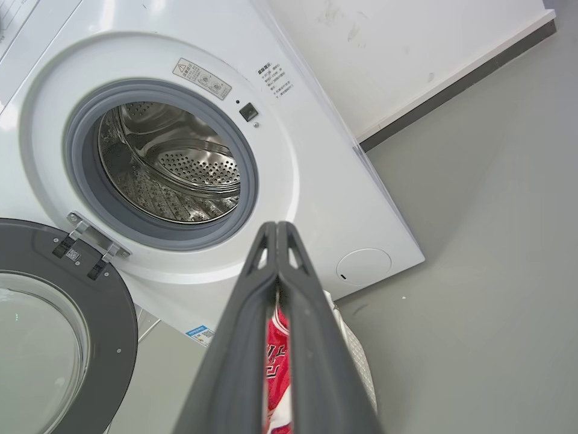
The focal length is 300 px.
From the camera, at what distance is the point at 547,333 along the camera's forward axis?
454 millimetres

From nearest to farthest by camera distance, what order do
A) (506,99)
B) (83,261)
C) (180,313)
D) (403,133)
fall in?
(83,261) < (180,313) < (506,99) < (403,133)

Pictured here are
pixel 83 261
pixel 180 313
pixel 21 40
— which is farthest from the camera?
pixel 180 313

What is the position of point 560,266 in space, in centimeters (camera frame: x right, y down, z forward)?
(45.1, 8.3, 50.2)

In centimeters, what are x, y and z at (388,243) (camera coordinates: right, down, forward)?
(19.5, 5.2, 60.0)

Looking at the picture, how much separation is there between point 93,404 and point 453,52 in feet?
4.269

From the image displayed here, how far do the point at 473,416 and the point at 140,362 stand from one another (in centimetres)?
112.0

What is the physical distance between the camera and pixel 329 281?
659mm

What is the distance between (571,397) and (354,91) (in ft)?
3.007

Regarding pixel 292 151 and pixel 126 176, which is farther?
pixel 126 176

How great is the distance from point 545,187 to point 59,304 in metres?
0.958

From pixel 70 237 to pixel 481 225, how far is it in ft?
2.736

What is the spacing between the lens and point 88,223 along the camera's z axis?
0.575m

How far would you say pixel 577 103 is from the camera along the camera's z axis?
0.691 meters

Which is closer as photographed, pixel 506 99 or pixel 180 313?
pixel 180 313

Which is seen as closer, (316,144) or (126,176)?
(316,144)

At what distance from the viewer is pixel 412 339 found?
573mm

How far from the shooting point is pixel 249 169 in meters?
0.511

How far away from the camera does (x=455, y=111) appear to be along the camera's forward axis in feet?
3.156

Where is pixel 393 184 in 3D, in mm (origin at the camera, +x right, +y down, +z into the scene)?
(313, -99, 913)

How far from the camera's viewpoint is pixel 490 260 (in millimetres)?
583

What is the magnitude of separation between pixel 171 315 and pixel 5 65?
588 millimetres

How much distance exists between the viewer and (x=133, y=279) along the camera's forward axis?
65.0cm
